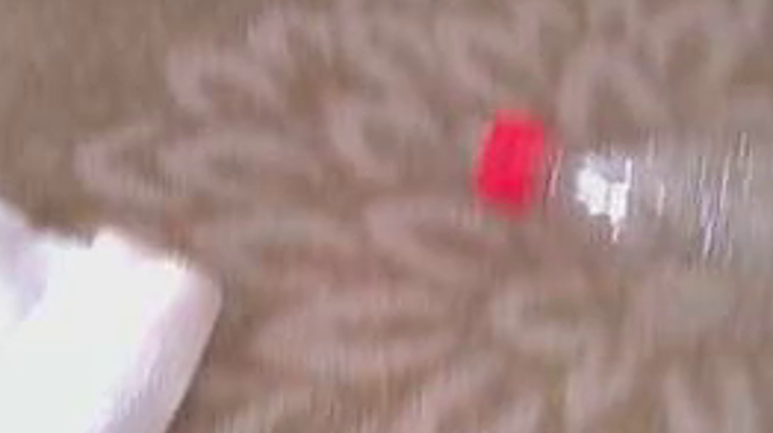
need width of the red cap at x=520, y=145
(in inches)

roughly 0.9 inches

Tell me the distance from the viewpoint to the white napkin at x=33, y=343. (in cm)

I'd estimate 38.2 centimeters.

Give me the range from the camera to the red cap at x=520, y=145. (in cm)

38.2 centimeters from the camera.

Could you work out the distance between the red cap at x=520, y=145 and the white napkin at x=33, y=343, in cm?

17.4 centimeters

